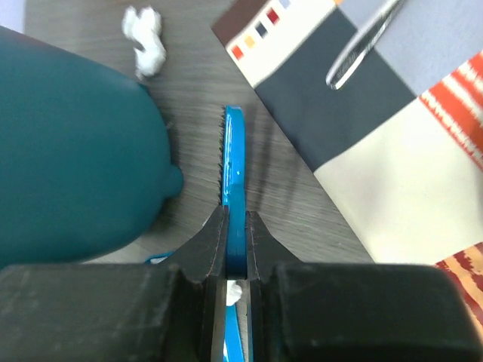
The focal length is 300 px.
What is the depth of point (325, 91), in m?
0.22
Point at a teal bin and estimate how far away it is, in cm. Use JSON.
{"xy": [87, 173], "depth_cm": 21.5}
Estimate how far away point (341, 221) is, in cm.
21.8
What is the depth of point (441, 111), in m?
0.18
